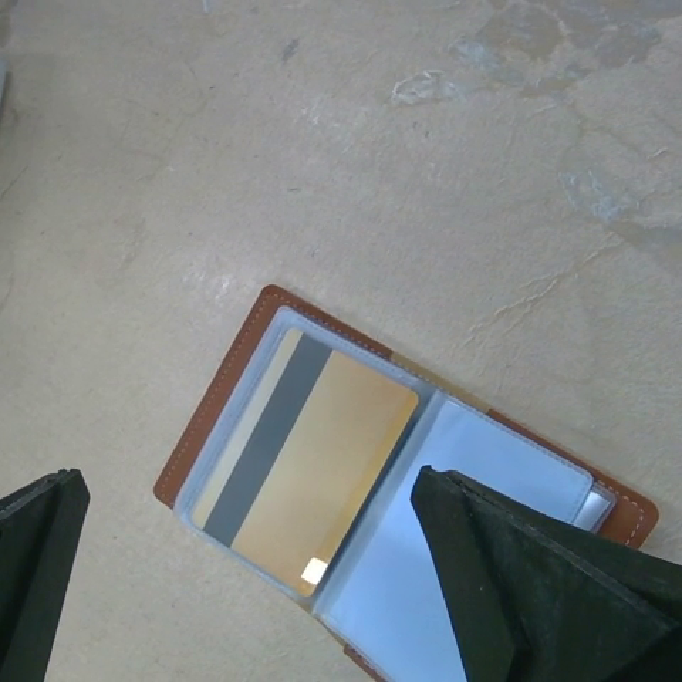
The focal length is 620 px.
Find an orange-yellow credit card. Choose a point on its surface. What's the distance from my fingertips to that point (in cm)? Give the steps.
Where the fingertips would meet: pixel (253, 459), depth ≈ 14.8 cm
Orange-yellow credit card: pixel (318, 429), depth ≈ 22.8 cm
Forward = object depth - fingertip depth = 22.8 - 14.8 = 8.0 cm
Right of the fingertips ≈ 2.3 cm
Down from the fingertips ≈ 0.3 cm
Distance = sqrt(forward^2 + right^2 + down^2) = sqrt(8.0^2 + 2.3^2 + 0.3^2) = 8.3 cm
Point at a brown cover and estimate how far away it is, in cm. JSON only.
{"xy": [632, 519], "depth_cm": 19.8}
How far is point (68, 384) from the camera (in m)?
0.30
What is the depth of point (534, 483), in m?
0.20
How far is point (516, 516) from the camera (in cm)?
9.9
